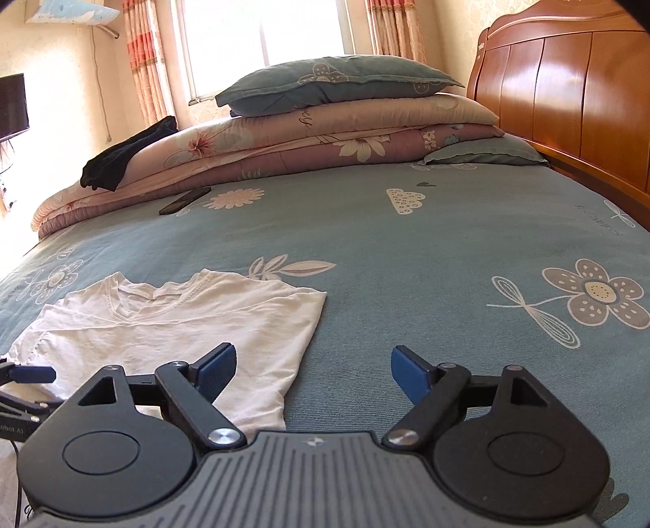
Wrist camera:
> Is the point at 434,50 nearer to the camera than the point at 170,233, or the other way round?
point at 170,233
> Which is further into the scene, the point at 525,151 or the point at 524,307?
point at 525,151
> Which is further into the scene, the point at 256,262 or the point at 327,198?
point at 327,198
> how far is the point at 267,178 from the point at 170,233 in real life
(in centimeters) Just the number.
38.1
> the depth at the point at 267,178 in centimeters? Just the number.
84.4
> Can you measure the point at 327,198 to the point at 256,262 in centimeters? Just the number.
24.8
